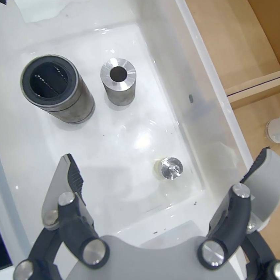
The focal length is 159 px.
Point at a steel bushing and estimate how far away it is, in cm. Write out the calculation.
Location: (119, 81)
Edges: (102, 82), (135, 82)
Size in pixels = 135 − 102 = 33 px
Real size ≈ 3.5 cm
Distance = focal length × real size ÷ size in pixels = 159 × 3.5 ÷ 33 = 16.9 cm
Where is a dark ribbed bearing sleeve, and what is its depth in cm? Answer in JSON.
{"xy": [55, 88], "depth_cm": 17.8}
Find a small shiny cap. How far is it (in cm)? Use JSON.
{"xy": [169, 169], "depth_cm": 17.4}
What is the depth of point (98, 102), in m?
0.215
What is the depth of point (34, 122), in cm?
19.9
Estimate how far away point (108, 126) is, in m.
0.214
